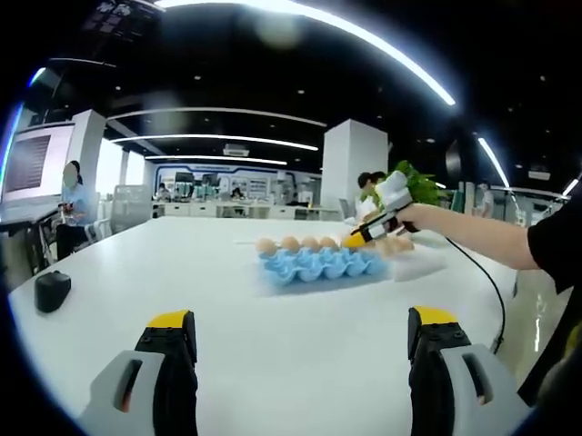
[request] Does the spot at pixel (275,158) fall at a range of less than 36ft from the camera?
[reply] Yes.
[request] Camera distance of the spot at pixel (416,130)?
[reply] About 10.7ft.
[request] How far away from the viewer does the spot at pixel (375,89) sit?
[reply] About 7.9ft.
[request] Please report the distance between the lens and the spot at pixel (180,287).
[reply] About 0.8ft.
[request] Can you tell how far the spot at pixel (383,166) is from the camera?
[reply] About 11.9ft.
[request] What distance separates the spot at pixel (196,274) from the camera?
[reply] About 1.0ft.
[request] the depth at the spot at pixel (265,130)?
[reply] About 14.6ft.
